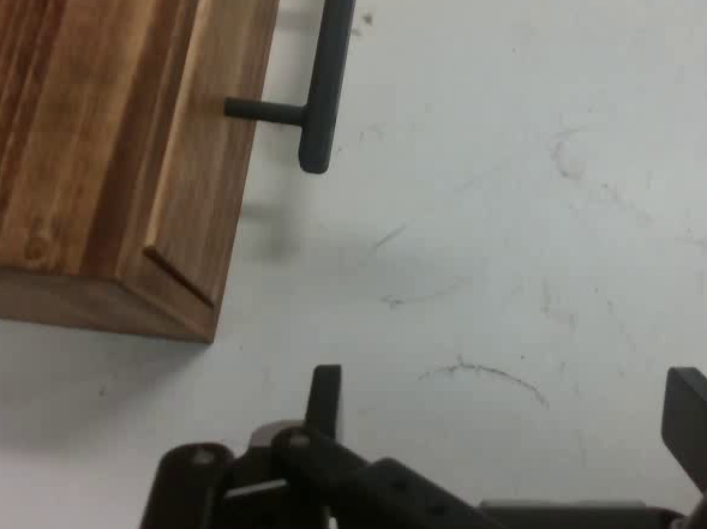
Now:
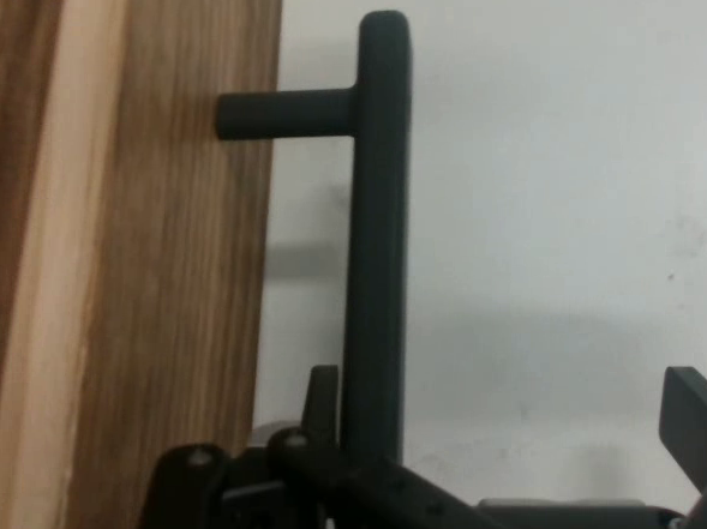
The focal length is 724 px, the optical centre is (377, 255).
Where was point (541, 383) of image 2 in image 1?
[438, 94]
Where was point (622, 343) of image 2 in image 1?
[484, 78]
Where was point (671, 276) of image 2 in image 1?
[515, 47]
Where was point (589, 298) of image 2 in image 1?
[470, 54]
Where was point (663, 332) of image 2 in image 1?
[506, 74]
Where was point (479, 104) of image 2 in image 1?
out of view
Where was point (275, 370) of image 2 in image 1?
[287, 75]
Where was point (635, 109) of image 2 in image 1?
out of view
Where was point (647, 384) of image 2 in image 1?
[493, 98]
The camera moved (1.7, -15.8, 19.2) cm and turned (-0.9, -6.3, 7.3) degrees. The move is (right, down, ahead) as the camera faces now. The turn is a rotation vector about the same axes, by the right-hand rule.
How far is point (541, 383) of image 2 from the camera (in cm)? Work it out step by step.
Match in image 1: (438, 94)
Lens distortion: small
Corrected for the turn = (438, 94) rotated by (0.9, 6.3, -7.3) degrees = (497, 68)
Disparity in y = 68 - 383 = -315 px
Pixels from centre = 68 - 255 = -187 px
Depth = (focal length · move down - pixels from centre · move ahead) / disparity = (724 · (-15.8) - (-187) · 19.2) / (-315) = (-11439.2 - (-3590.4)) / (-315) = -7848.8 / (-315) = 24.9 cm
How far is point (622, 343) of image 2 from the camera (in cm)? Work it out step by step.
Match in image 1: (484, 78)
Lens distortion: small
Corrected for the turn = (484, 78) rotated by (0.9, 6.3, -7.3) degrees = (542, 44)
Disparity in y = 44 - 343 = -299 px
Pixels from centre = 44 - 255 = -211 px
Depth = (focal length · move down - pixels from centre · move ahead) / disparity = (724 · (-15.8) - (-211) · 19.2) / (-299) = (-11439.2 - (-4051.2)) / (-299) = -7388 / (-299) = 24.7 cm
